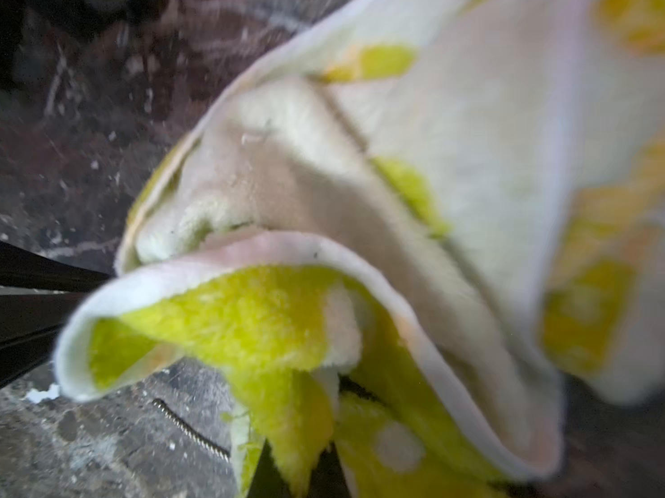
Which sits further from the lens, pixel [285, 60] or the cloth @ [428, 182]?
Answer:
Pixel [285, 60] lies farther out.
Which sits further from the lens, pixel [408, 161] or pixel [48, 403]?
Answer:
Pixel [48, 403] lies farther out.
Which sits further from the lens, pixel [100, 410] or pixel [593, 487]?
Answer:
Pixel [100, 410] lies farther out.
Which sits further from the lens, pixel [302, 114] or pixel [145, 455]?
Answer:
Pixel [145, 455] lies farther out.
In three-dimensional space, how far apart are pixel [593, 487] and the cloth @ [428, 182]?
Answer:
Close to 0.104 metres.
